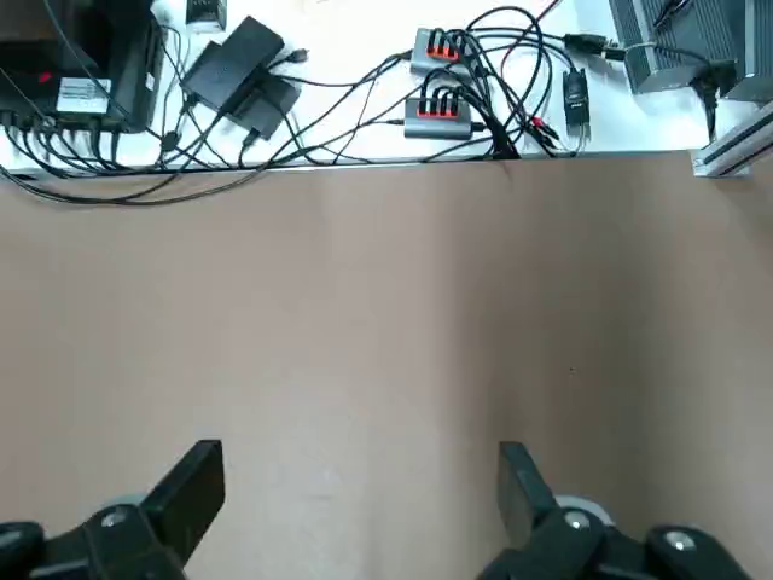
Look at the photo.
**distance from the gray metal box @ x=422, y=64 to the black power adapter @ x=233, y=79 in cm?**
27.2 cm

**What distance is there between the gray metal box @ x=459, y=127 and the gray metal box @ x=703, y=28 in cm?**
36.6 cm

